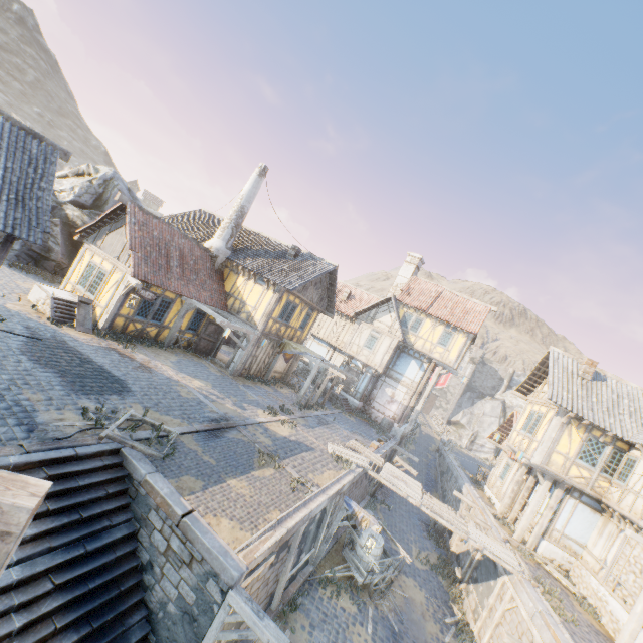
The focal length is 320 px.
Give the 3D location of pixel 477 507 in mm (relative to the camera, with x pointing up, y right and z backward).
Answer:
(-10697, 8967, -18453)

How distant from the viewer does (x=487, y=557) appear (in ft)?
49.7

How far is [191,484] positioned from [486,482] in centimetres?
2367

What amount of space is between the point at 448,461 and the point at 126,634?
26985 millimetres

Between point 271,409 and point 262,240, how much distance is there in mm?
12310

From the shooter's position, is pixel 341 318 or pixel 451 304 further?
pixel 341 318

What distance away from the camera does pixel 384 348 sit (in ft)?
86.1

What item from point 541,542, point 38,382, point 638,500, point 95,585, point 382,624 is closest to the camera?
point 95,585

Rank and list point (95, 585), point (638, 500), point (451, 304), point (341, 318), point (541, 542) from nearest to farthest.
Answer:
point (95, 585), point (638, 500), point (541, 542), point (451, 304), point (341, 318)

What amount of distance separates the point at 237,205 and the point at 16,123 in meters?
10.8

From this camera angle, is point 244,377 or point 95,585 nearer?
point 95,585

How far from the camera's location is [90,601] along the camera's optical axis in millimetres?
5996

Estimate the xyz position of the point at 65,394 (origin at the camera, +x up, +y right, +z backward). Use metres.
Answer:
(-1.98, -6.93, -8.72)

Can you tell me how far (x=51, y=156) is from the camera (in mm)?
11094

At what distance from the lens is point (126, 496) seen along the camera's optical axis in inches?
294

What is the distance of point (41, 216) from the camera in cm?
1030

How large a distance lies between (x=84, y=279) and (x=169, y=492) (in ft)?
41.5

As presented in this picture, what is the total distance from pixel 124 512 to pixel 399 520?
17422mm

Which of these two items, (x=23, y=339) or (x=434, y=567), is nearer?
(x=23, y=339)

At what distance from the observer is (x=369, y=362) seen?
26.5 metres

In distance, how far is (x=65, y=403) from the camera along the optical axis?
8.35 metres

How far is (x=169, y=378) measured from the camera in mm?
13422

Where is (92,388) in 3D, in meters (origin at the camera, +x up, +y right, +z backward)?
(-2.01, -6.89, -9.70)
